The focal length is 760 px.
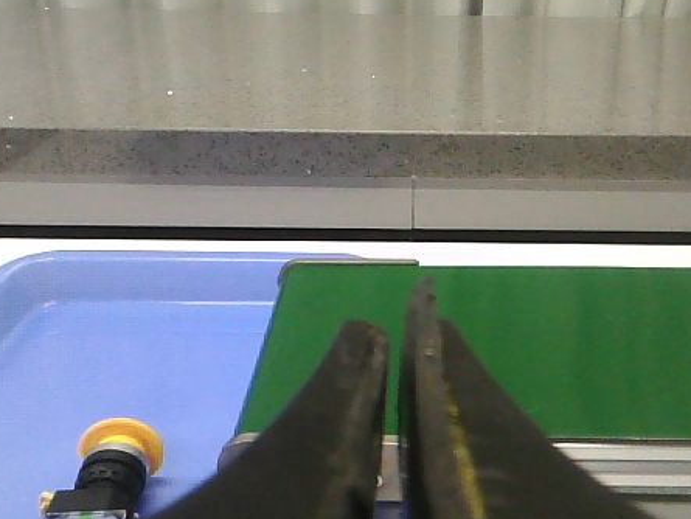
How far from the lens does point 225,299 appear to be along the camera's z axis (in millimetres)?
536

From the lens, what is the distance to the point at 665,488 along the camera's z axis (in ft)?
1.02

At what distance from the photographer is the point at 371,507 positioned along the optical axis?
90 millimetres

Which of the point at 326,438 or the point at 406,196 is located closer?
the point at 326,438

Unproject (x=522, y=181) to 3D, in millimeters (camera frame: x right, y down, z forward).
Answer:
(142, -62, 599)

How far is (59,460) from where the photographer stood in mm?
404

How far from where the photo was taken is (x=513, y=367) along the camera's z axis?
34.9cm

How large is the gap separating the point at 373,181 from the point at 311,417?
527 mm

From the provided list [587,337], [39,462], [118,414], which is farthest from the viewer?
[118,414]

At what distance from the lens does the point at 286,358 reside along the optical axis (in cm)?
36.5

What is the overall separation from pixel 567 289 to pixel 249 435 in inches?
7.61

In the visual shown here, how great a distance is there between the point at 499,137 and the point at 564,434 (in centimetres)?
32.3

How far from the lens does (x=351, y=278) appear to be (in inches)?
16.94

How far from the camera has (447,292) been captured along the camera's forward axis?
413 mm

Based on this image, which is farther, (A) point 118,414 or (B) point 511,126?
(B) point 511,126

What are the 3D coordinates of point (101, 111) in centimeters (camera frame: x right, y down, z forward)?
(-20.3, -12.5, 64.7)

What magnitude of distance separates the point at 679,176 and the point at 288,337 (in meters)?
0.37

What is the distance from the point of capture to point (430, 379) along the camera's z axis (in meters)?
0.09

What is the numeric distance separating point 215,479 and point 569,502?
33 mm

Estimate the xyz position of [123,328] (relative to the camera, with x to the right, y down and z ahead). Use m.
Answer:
(-0.143, 0.044, 0.514)

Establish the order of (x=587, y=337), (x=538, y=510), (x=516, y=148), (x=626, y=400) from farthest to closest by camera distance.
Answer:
1. (x=516, y=148)
2. (x=587, y=337)
3. (x=626, y=400)
4. (x=538, y=510)

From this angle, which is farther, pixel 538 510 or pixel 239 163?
pixel 239 163

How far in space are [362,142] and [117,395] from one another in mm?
261
